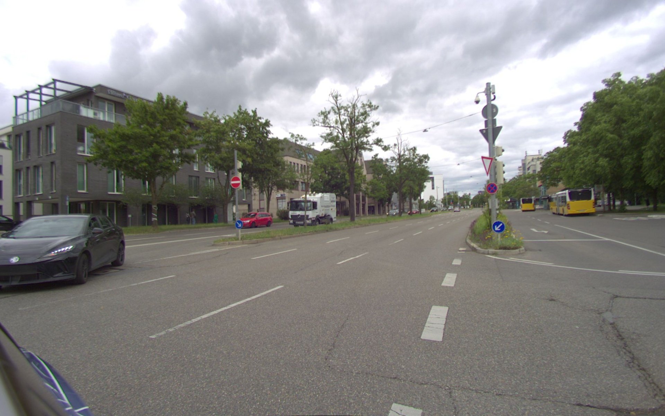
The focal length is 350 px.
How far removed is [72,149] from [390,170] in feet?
125

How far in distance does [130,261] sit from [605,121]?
46519mm

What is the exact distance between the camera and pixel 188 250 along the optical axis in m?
13.8

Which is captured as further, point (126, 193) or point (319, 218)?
point (126, 193)

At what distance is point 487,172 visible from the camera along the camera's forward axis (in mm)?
12812

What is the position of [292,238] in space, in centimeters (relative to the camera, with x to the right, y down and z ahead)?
(-191, 169, 1917)

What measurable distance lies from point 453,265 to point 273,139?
29292 mm

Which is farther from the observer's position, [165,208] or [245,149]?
[165,208]

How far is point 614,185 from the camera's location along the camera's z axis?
3891 centimetres

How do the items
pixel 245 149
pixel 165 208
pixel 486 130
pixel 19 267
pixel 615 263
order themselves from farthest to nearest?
pixel 165 208 → pixel 245 149 → pixel 486 130 → pixel 615 263 → pixel 19 267

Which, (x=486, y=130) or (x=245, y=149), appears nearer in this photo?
(x=486, y=130)

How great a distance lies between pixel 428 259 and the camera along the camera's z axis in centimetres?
1068

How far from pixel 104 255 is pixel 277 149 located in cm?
3004

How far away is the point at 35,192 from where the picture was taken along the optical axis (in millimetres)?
33255

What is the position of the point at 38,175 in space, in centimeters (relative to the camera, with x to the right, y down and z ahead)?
(-2801, -291, 3355)

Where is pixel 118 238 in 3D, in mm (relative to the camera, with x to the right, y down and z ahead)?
(-6033, 891, 9964)

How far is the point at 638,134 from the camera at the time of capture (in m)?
35.1

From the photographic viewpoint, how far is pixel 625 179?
38207 millimetres

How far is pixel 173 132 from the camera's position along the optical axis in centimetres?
2434

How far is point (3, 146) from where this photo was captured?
4054cm

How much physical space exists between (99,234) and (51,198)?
3070 cm

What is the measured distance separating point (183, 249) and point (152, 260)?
11.7 feet

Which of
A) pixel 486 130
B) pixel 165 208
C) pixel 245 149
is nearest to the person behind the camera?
pixel 486 130
